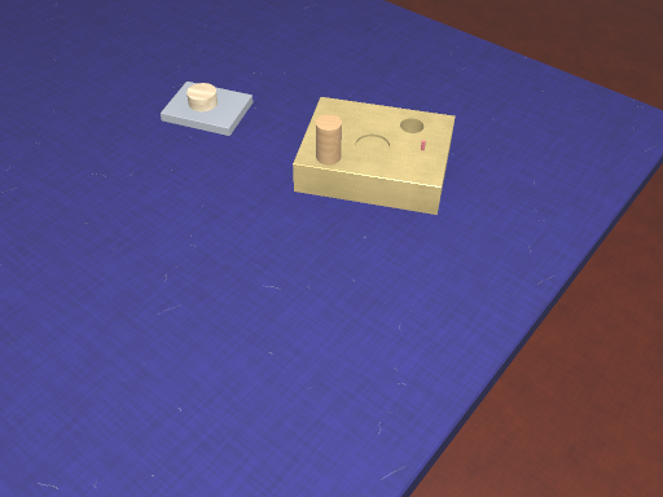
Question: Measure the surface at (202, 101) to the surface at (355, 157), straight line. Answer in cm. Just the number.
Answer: 21

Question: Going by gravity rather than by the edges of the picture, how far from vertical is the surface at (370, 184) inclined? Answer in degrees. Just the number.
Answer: 0

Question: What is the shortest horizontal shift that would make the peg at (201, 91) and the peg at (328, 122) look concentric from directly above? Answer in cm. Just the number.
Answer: 20

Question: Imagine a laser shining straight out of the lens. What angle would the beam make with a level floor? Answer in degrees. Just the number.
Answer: 47

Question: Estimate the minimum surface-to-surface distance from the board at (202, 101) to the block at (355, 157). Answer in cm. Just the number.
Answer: 9

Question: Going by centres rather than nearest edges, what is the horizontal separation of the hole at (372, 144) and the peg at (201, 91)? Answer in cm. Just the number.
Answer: 23

